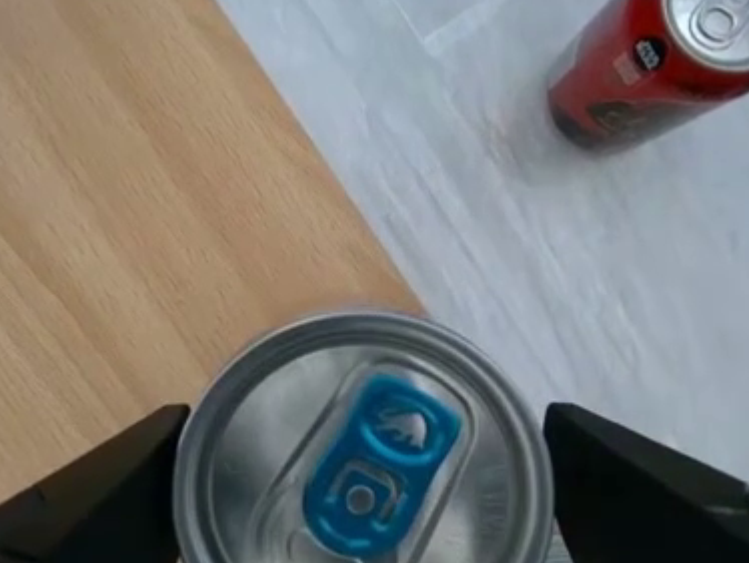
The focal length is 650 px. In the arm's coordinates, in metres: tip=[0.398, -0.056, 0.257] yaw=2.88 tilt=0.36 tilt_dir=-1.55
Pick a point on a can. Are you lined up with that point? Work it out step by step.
Can: pixel (361, 499)
Where the gripper would land: (373, 444)
Offset right in the image ≈ -0.001 m
Offset up in the image ≈ -0.004 m
Image right, in the arm's axes = (cos(yaw), sin(yaw)) = (cos(2.88), sin(2.88)) = (-0.966, 0.259)
Image up, in the arm's axes = (-sin(yaw), cos(yaw)) = (-0.259, -0.966)
Move = offset right * image right + offset up * image up = -0.001 * (-0.966, 0.259) + (-0.004) * (-0.259, -0.966) = (0.002, 0.004) m
Goal = tip + move = (0.398, -0.056) + (0.002, 0.004) = (0.400, -0.052) m
Length of the move = sqrt(0.002^2 + 0.004^2) = 0.004 m
Lined up (within 0.02 m)? 0.004 < 0.02, so yes
